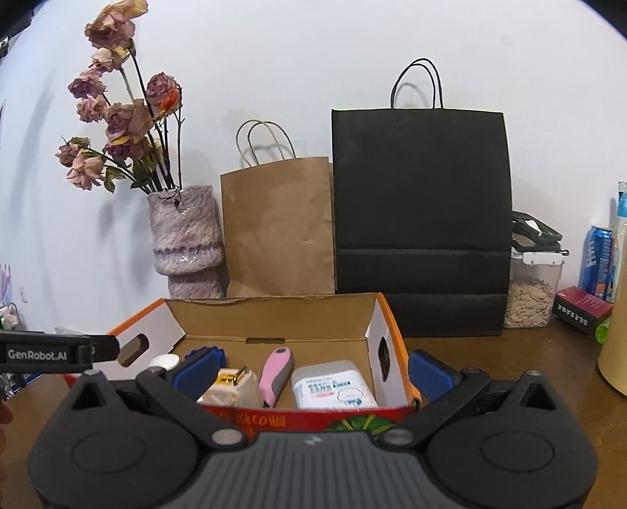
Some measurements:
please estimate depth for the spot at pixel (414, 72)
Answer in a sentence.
The distance between the camera and the spot at pixel (414, 72) comes out to 15.6 inches.
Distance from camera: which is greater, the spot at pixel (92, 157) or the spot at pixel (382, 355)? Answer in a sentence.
Of the two, the spot at pixel (92, 157) and the spot at pixel (382, 355), the farther is the spot at pixel (92, 157).
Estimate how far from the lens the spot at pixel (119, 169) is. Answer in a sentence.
Seen from the camera, the spot at pixel (119, 169) lies at a depth of 16.3 inches.
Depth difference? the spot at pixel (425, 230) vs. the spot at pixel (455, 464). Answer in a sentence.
Along the optical axis, the spot at pixel (425, 230) is offset behind the spot at pixel (455, 464) by 12.9 inches.
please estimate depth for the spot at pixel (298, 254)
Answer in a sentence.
In camera coordinates, the spot at pixel (298, 254) has a depth of 18.1 inches.
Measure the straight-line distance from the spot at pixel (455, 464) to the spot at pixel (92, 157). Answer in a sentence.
Between the spot at pixel (455, 464) and the spot at pixel (92, 157), the distance is 23.0 inches.
